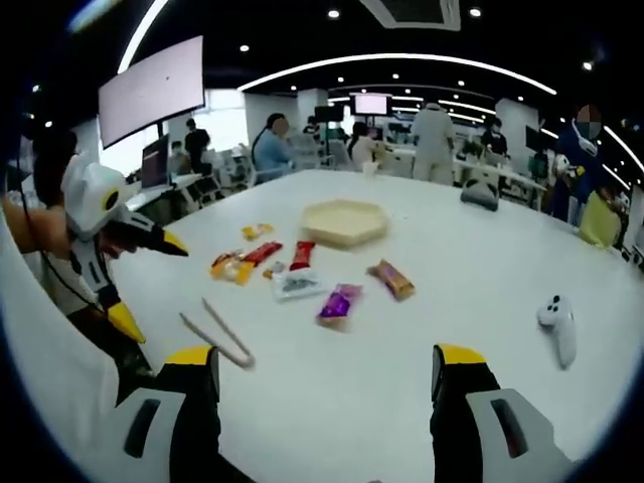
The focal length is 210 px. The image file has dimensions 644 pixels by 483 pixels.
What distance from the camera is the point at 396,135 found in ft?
14.873

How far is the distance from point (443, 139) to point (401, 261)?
87.40 inches

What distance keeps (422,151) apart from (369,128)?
2.424 feet

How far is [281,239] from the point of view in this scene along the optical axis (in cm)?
46.9

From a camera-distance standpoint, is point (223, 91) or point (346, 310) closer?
point (346, 310)

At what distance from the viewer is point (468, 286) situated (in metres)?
0.301

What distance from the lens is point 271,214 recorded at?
24.05 inches

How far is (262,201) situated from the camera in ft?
2.418

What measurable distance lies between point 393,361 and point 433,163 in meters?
2.415

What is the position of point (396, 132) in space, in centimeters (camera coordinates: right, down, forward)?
(175.6, -291.0, 451.2)

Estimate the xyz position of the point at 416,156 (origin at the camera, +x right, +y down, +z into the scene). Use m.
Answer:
(1.047, -1.083, 2.158)

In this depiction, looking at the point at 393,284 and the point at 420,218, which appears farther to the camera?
the point at 420,218

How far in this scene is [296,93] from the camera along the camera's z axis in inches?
215.51

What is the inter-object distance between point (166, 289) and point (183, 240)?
22.3 centimetres

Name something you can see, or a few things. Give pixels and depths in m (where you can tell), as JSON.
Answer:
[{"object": "container", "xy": [345, 221], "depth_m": 0.526}, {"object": "controller", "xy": [558, 322]}]

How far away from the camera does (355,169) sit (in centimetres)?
231.6

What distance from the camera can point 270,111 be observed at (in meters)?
5.207

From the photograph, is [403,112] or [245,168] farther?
[403,112]
